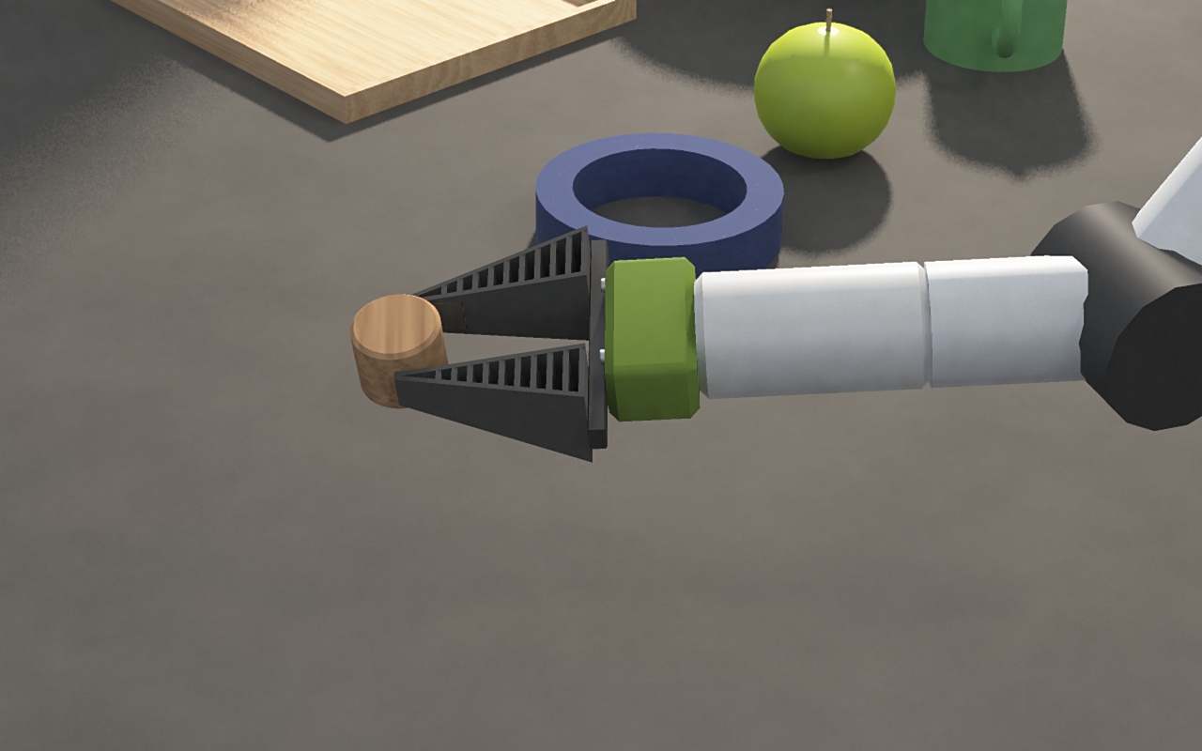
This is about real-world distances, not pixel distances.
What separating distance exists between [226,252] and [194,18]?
22.3 centimetres

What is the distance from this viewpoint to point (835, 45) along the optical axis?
121.8 cm

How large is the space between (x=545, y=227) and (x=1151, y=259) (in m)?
0.340

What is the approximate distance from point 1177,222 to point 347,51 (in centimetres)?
55.8

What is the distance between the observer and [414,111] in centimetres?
129.1

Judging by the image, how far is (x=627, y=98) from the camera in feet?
4.284

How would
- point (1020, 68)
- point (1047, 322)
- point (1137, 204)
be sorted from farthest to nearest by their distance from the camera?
point (1020, 68) > point (1137, 204) > point (1047, 322)

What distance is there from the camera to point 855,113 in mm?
1216

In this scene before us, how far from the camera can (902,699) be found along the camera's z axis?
902mm

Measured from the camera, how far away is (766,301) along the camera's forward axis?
0.901 m

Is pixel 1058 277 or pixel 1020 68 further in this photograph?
pixel 1020 68

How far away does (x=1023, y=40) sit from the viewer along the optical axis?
132.9 centimetres

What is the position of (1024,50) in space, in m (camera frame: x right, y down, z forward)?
(0.209, -0.161, 1.332)

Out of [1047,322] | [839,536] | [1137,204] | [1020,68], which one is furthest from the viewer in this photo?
[1020,68]

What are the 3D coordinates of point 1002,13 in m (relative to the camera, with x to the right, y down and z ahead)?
(0.191, -0.172, 1.284)

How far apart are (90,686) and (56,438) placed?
16.0cm

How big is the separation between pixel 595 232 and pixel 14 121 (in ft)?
1.034

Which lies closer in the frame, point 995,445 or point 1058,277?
point 1058,277

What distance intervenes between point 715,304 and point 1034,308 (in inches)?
4.16

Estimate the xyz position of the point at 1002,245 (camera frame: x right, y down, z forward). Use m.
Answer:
(0.175, -0.057, 1.180)

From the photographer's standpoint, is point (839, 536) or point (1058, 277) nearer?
point (1058, 277)

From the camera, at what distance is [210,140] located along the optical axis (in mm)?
1262

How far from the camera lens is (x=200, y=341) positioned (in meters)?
1.102
